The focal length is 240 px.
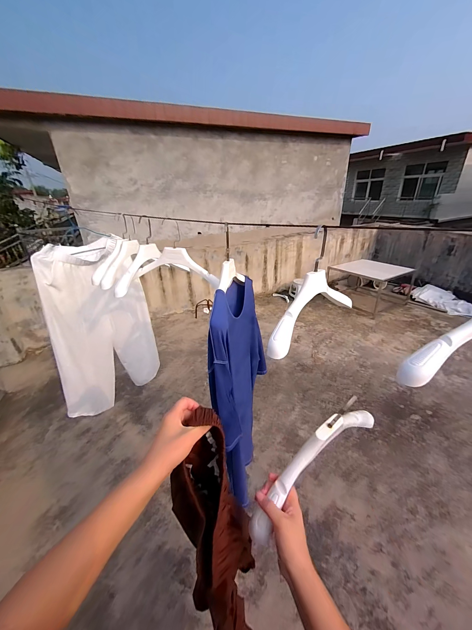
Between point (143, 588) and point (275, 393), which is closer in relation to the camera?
point (143, 588)

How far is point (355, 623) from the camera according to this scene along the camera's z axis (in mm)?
979

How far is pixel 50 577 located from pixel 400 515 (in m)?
1.685

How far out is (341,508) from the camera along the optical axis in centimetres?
131.3

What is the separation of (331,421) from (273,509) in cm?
17.3

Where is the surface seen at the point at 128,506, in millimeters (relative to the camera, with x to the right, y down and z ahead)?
(-135, 242, 303)

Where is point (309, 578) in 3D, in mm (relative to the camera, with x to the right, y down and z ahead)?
(104, 370, 336)

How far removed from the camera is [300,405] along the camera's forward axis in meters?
1.955

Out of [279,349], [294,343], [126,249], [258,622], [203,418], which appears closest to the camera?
[203,418]

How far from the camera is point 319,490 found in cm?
140.8

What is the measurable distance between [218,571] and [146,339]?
130.6 centimetres

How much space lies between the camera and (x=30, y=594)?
260 mm

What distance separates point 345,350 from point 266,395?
1.144m

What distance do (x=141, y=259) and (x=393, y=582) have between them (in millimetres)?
1761

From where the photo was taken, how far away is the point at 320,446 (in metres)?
0.438

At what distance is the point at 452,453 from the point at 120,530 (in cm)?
211.8

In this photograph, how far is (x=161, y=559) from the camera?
116.9cm

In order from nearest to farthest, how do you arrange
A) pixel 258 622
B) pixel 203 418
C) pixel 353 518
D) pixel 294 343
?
pixel 203 418
pixel 258 622
pixel 353 518
pixel 294 343

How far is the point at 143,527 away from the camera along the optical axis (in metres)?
1.290

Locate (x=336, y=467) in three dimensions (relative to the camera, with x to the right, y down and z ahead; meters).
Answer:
(0.637, 0.969, 1.524)

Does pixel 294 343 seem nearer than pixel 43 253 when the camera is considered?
No

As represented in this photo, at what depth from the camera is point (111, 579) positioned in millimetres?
1120

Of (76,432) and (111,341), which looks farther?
(76,432)
